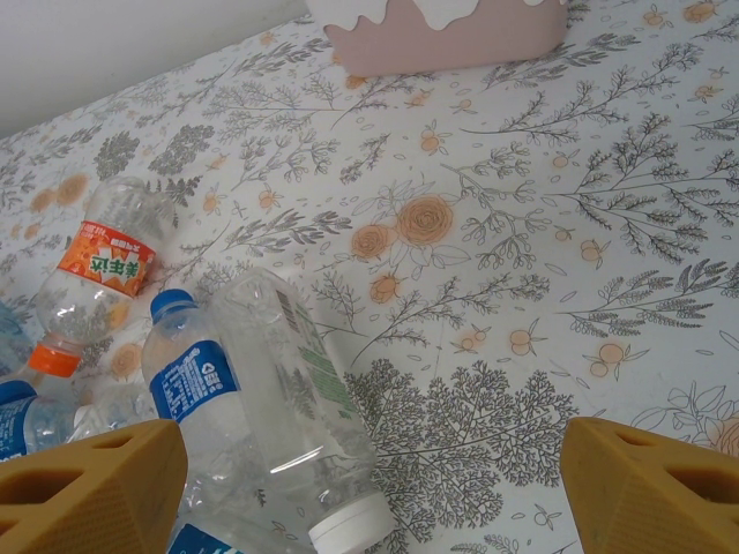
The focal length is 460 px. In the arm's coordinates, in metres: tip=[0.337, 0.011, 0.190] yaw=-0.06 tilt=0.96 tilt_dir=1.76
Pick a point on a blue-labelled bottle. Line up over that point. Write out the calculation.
Blue-labelled bottle: pixel (199, 383)
Where the gripper would land: (485, 477)
Offset right in the picture ~ -0.145 m
Offset up in the picture ~ 0.048 m
Picture right, in the arm's axes = (cos(yaw), sin(yaw)) = (cos(-0.06), sin(-0.06)) = (0.998, -0.060)
Picture up, in the arm's axes = (-sin(yaw), cos(yaw)) = (0.060, 0.998)
Move = offset right * picture right + offset up * picture up = -0.145 * (0.998, -0.060) + 0.048 * (0.060, 0.998) = (-0.142, 0.057) m
Goal = tip + move = (0.337, 0.011) + (-0.142, 0.057) = (0.195, 0.068) m
Length of the move = sqrt((-0.142)**2 + 0.057**2) = 0.153 m
Lined up already (within 0.02 m)? 0.153 >= 0.02, so no
